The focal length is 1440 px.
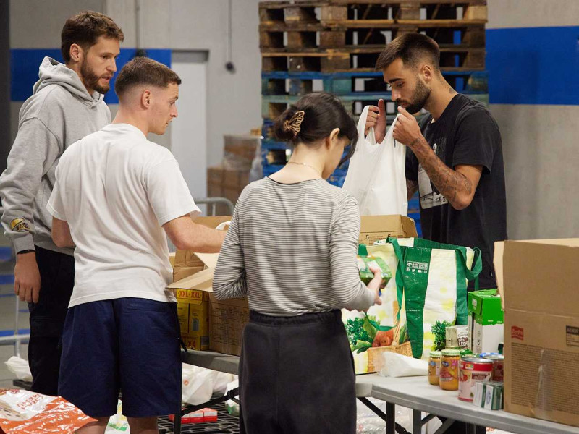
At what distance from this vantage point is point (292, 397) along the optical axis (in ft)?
13.5

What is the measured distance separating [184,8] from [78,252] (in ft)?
51.6

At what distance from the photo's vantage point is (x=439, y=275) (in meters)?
4.80

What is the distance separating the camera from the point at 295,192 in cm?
411

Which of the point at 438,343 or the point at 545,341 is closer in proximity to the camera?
the point at 545,341

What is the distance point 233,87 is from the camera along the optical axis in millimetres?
21135

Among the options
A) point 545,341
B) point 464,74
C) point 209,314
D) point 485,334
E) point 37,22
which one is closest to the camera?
point 545,341

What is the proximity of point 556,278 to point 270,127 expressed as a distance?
22.5 ft

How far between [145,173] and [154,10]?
10.5 metres

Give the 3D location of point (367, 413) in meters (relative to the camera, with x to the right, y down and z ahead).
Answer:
(0.39, 0.98, 7.23)

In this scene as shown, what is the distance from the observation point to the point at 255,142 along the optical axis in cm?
1830

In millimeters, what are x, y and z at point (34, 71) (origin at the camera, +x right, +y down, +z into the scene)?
(-2650, -1507, 15004)

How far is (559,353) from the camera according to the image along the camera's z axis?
3707 mm

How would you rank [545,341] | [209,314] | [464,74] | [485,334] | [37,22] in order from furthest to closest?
[37,22], [464,74], [209,314], [485,334], [545,341]

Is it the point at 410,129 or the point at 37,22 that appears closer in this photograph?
the point at 410,129

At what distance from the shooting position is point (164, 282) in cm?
497

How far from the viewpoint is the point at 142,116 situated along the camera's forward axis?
503cm

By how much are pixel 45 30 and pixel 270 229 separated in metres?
11.2

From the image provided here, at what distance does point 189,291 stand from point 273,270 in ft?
4.09

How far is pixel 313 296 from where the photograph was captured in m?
4.09

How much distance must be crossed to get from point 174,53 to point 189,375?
43.6ft

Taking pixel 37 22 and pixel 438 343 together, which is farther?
pixel 37 22

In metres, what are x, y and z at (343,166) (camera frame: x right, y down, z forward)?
(0.36, -0.34, 9.54)
